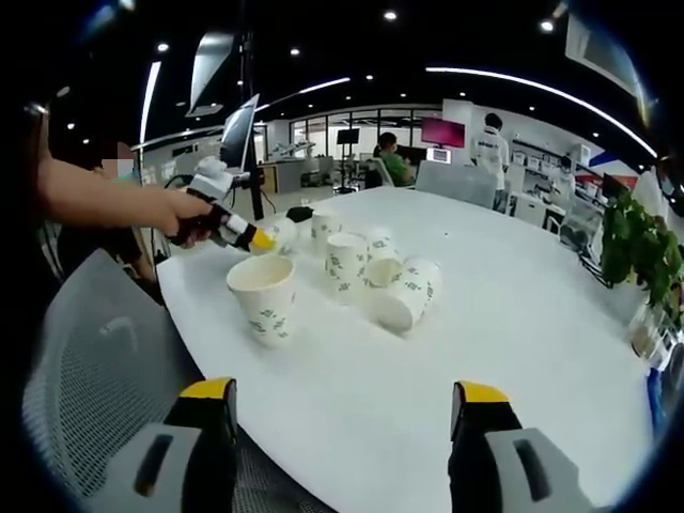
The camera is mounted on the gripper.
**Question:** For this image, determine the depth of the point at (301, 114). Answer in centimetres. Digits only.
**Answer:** 478.6

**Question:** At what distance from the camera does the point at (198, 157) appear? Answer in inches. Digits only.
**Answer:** 154.8

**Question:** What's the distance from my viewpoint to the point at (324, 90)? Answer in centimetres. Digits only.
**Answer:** 395.5

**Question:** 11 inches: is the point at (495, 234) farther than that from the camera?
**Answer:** Yes.

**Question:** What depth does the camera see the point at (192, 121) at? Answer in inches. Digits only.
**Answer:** 150.6

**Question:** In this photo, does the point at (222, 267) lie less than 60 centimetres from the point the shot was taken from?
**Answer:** Yes.

